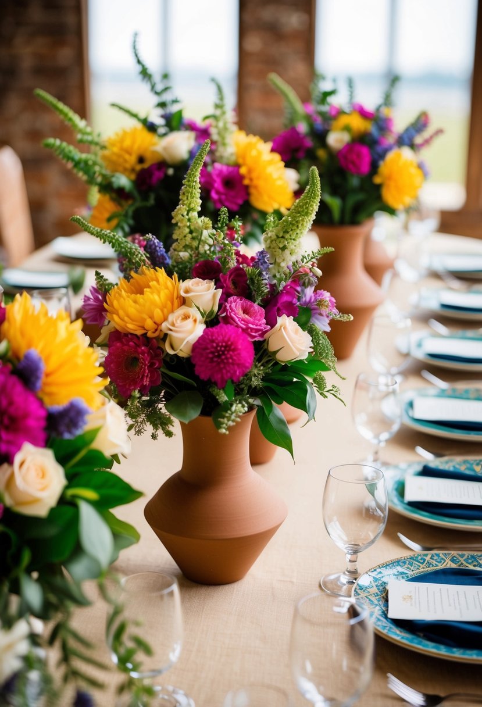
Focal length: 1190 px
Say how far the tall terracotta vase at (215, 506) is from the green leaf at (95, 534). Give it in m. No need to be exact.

About 0.3 m

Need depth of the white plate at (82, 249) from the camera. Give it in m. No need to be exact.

About 3.2 m

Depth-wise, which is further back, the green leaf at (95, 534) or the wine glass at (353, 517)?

The wine glass

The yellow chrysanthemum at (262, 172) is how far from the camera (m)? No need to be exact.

About 2.1 m

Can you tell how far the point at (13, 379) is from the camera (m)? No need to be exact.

About 1.2 m

